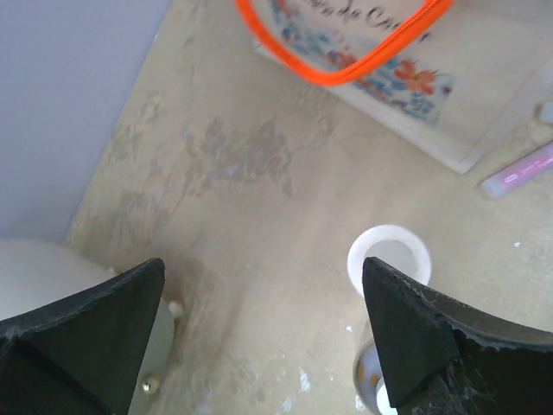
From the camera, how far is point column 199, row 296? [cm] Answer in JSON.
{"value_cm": 47.3}

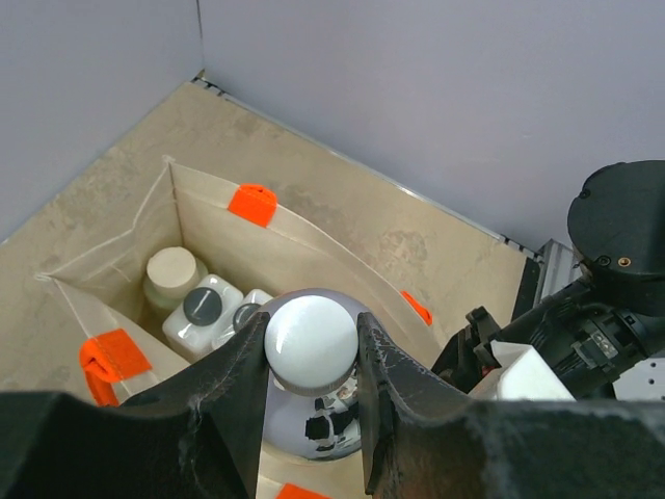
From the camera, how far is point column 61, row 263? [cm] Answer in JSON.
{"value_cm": 54.6}

